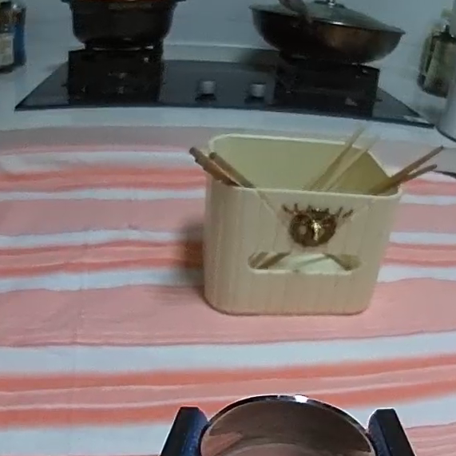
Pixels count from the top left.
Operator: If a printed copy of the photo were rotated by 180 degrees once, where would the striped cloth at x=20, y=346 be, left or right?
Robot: right
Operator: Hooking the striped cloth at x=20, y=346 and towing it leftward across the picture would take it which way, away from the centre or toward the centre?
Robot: away from the centre
